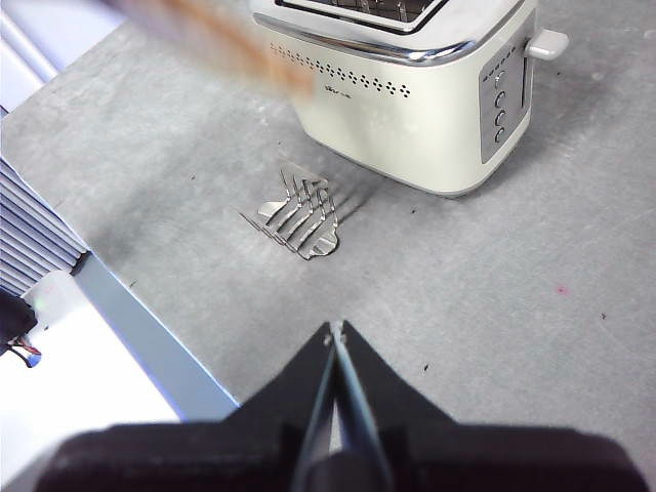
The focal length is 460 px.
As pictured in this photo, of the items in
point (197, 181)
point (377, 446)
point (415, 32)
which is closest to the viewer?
point (377, 446)

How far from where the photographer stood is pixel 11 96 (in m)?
1.283

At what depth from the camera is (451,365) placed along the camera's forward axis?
0.388 metres

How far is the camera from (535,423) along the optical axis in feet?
1.143

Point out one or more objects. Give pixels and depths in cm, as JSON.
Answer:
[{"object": "toaster", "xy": [410, 72], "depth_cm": 34.6}]

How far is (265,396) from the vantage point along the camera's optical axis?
8.8cm

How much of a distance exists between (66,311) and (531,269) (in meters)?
0.507

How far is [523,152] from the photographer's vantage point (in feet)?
1.580

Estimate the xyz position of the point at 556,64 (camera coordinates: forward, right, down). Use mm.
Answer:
(534, 253, -208)

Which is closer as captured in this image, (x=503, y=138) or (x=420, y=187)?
(x=503, y=138)

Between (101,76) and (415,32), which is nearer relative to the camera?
(415,32)

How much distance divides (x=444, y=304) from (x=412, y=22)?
9.31 inches

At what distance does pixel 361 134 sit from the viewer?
0.462 metres

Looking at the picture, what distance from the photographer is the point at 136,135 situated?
0.689 metres

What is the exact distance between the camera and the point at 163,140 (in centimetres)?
66.5

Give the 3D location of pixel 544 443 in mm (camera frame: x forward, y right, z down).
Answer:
(56, 25, 24)

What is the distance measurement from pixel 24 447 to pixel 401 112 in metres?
0.486

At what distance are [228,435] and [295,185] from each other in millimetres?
499
